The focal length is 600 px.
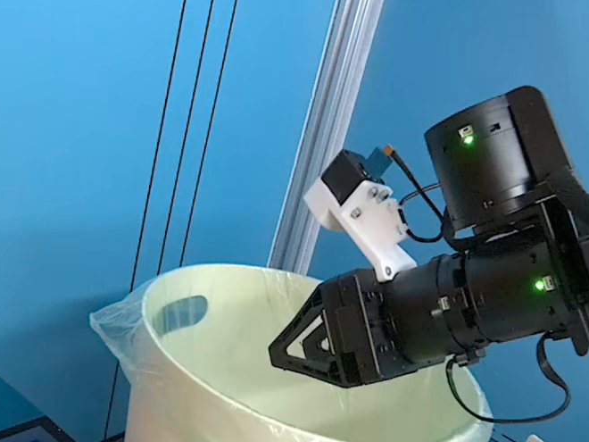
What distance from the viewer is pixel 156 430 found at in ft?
1.209

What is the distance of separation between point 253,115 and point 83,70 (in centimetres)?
24.3

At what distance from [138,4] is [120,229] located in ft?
0.681

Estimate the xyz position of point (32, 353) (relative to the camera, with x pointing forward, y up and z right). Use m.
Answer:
(0.589, -0.125, -0.263)

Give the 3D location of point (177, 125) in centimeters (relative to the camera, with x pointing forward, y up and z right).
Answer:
(65.4, 9.2, -12.6)

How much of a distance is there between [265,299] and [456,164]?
27.8 cm

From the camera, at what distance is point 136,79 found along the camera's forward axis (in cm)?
59.3

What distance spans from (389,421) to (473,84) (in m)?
0.405

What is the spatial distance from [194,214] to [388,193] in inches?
13.77

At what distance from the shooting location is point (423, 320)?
0.362 meters

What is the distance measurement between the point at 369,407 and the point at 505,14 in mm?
454

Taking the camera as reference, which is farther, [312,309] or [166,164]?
[166,164]

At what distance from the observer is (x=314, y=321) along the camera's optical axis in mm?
399

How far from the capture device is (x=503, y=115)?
1.084 ft

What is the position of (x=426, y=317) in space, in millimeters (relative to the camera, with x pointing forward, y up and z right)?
(361, -56, 79)

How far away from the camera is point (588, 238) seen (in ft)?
1.025

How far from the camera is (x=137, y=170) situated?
628mm

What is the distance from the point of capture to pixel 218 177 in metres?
0.733

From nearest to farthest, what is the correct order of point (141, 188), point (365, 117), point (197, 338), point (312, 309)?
point (312, 309) → point (197, 338) → point (141, 188) → point (365, 117)

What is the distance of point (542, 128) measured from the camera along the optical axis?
1.082ft

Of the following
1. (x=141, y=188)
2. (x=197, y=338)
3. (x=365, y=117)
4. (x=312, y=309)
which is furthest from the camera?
(x=365, y=117)

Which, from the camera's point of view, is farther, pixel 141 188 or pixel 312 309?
pixel 141 188

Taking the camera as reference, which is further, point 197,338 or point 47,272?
point 47,272
